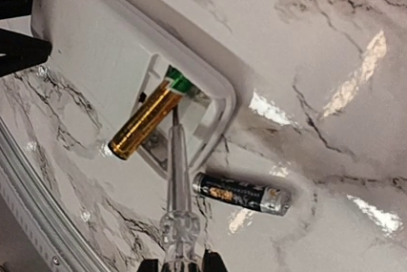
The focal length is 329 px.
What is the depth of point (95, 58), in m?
0.15
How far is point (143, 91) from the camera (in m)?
0.14
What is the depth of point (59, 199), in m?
0.26
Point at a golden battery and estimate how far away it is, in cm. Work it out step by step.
Position in the image: (143, 120)
Edge pixels: (116, 155), (182, 76)
Apparent size = √((182 - 116)² + (155 - 76)²) = 103 px
Real size ≈ 4.2 cm
Distance = focal length · real size / apparent size = 329 · 4.2 / 103 = 13.4 cm
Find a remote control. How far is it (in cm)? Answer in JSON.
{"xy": [104, 59], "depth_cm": 14.5}
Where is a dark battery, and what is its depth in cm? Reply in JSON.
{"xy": [241, 193], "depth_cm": 12.4}
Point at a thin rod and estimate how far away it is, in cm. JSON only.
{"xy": [177, 182], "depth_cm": 11.2}
